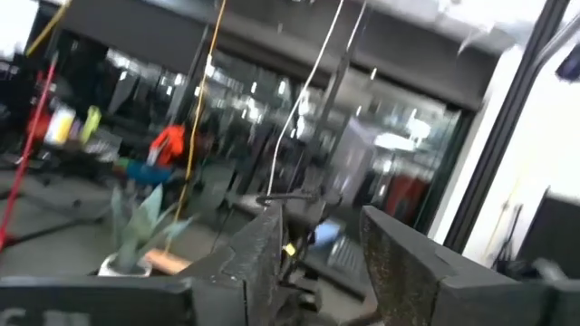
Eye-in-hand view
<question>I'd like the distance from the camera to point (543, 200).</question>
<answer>8.2 ft</answer>
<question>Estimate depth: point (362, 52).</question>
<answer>10.7 ft</answer>
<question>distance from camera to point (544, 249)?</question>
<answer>7.9 ft</answer>
